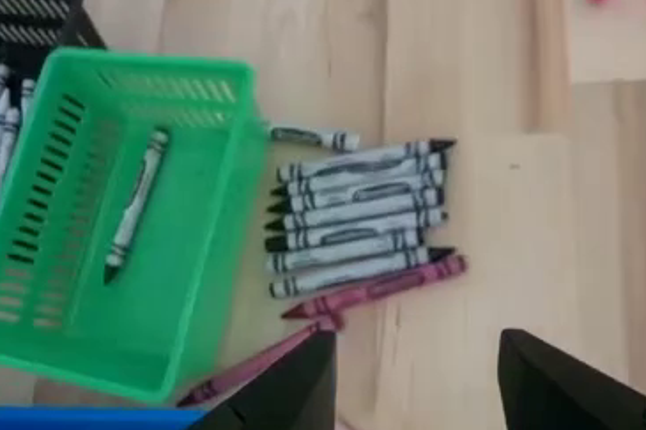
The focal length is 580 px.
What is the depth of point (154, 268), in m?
0.301
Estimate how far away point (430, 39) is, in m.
0.305
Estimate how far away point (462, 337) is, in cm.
26.5
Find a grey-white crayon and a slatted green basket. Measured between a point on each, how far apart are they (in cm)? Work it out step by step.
Grey-white crayon: at (285, 262), depth ~ 28.4 cm
Slatted green basket: at (119, 337), depth ~ 29.5 cm
Gap in the image plane ~ 9.5 cm
Depth gap = 29.5 - 28.4 = 1.1 cm
Straight-line distance = sqrt(gap in the image plane**2 + depth gap**2) = sqrt(9.5**2 + 1.1**2) = 9.6 cm
